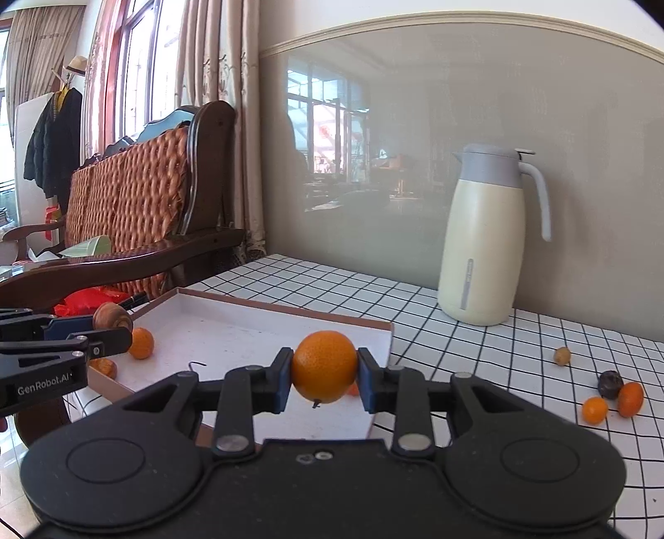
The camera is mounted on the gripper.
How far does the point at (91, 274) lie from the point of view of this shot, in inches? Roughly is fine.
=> 18
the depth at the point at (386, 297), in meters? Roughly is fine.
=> 0.56
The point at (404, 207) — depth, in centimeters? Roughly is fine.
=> 61
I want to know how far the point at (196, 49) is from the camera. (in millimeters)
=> 679
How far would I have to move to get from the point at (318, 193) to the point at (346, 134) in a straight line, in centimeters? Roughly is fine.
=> 16
